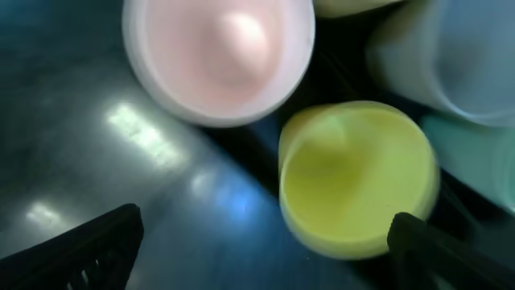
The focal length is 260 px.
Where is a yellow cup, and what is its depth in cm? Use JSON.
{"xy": [358, 168], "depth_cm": 16.0}
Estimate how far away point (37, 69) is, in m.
0.197
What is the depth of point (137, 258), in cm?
23.1
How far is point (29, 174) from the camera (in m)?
0.209
